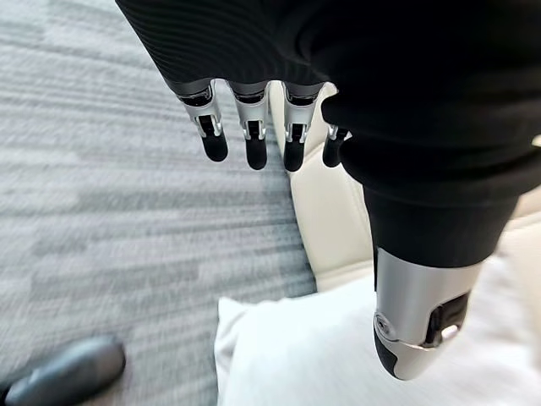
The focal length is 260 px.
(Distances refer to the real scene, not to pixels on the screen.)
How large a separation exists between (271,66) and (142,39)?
36 mm

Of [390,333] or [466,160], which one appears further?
[390,333]

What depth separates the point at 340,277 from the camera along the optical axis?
0.398m

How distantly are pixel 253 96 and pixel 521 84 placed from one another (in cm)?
11.1

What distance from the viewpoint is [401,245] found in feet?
0.198

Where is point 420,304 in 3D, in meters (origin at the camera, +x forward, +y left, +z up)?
(0.064, -0.035, -0.022)

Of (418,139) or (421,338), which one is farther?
(421,338)

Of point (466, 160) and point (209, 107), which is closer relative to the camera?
point (466, 160)

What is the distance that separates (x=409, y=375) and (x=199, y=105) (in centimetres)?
14.2

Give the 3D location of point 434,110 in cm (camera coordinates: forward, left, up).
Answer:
(4.4, -2.6, 1.8)

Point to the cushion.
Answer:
(338,347)

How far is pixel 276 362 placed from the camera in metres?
0.271

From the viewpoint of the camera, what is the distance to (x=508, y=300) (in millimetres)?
202

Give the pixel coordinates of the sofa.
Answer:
(330, 212)

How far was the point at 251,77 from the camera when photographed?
8.5cm

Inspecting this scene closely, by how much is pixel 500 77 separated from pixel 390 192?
2.5 cm

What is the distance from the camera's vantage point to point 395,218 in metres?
0.060

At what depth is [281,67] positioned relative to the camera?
0.258 feet

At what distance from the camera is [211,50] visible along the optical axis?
7.3cm
